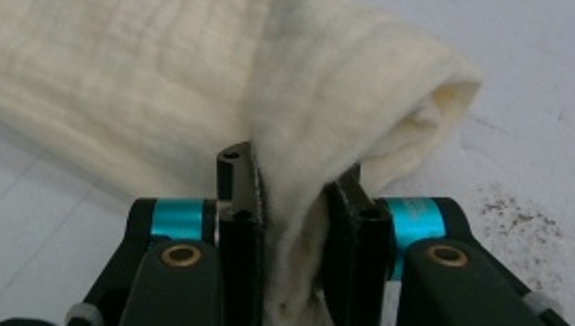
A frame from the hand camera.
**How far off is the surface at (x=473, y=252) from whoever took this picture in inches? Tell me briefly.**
Somewhere near 2.8 inches.

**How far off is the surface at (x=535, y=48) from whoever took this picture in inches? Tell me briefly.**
Somewhere near 5.6 inches.

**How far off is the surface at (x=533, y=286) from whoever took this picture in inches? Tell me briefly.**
Somewhere near 4.2 inches.

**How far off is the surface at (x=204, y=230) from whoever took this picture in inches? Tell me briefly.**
Somewhere near 3.0 inches.

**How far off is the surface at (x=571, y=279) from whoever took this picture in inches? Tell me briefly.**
Somewhere near 4.3 inches.

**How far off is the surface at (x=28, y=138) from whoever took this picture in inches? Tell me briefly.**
Somewhere near 4.5 inches.

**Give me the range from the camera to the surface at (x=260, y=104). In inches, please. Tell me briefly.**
About 3.8 inches.

